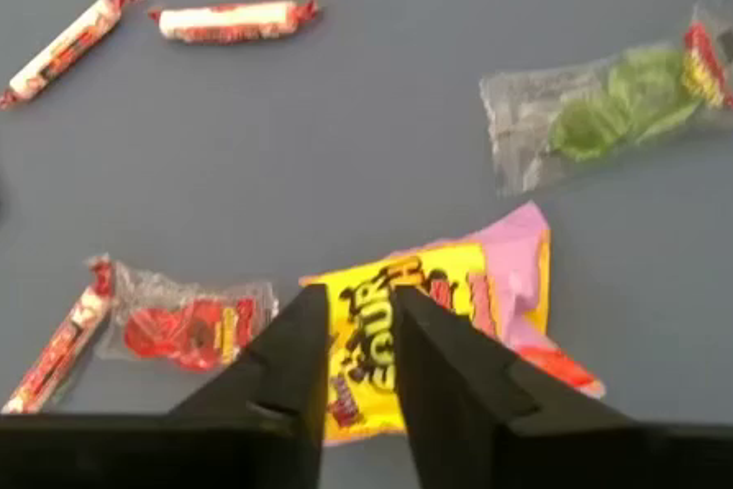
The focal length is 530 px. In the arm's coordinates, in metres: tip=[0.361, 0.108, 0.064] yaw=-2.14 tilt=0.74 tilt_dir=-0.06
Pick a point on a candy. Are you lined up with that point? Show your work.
Candy: at (456, 271)
Where the gripper would land if it went straight down: (435, 323)
Gap right in the image ≈ 0.011 m
Gap up in the image ≈ 0.013 m
Image right, in the arm's axes = (cos(yaw), sin(yaw)) = (cos(-2.14), sin(-2.14)) = (-0.539, -0.842)
Image up, in the arm's axes = (-sin(yaw), cos(yaw)) = (0.842, -0.539)
Move = gap right × image right + gap up × image up = 0.011 × (-0.539, -0.842) + 0.013 × (0.842, -0.539) = (0.005, -0.016) m
New position = tip + move = (0.361, 0.108) + (0.005, -0.016) = (0.366, 0.092) m
Length of the move = √(0.005² + (-0.016)²) = 0.017 m
Lined up (within 0.02 m)? 0.017 < 0.02, so yes
